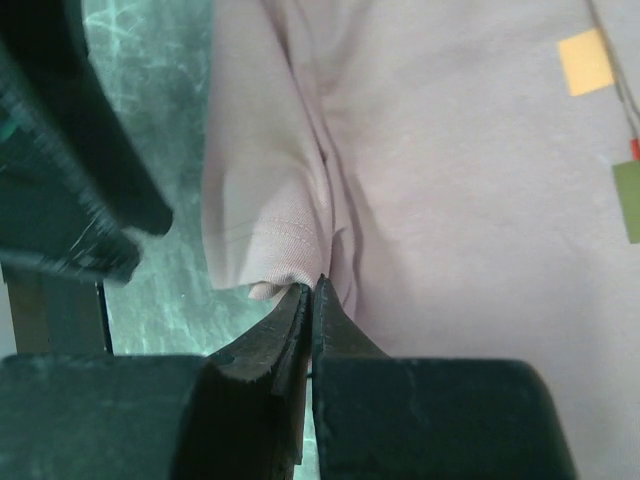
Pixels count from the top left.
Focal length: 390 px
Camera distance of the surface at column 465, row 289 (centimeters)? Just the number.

16

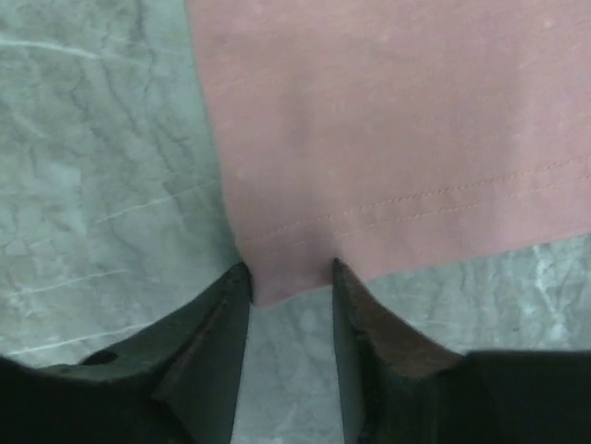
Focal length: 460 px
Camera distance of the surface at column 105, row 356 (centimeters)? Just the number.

8

